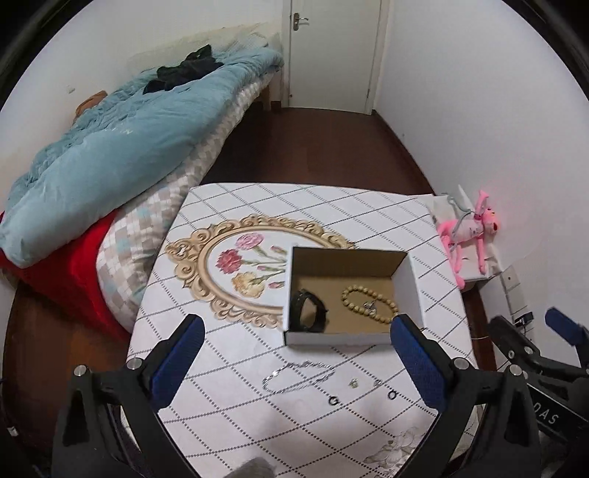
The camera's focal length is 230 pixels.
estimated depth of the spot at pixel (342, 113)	195 cm
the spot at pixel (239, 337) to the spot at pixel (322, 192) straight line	34 cm
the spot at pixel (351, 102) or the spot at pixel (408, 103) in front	the spot at pixel (408, 103)
